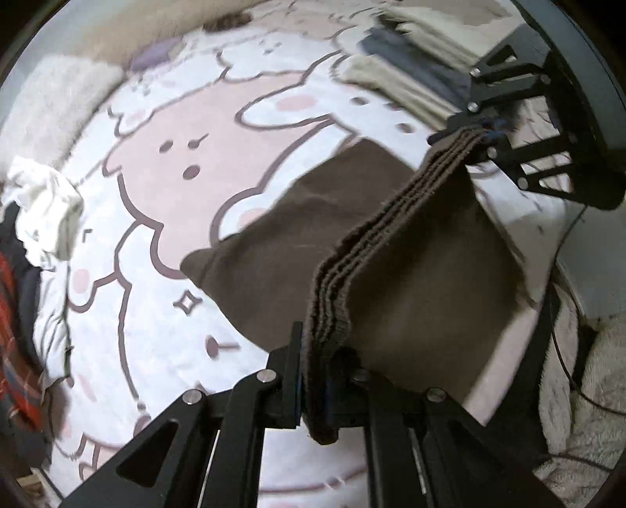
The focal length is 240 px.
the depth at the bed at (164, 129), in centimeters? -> It's 28.1 centimeters away.
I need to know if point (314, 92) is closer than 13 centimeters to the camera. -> no
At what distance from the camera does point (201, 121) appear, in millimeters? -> Its depth is about 284 millimeters.
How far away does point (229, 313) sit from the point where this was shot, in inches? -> Its depth is about 8.4 inches.
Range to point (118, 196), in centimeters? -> 25.4 centimeters.
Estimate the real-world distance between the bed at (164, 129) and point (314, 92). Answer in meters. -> 0.244 meters
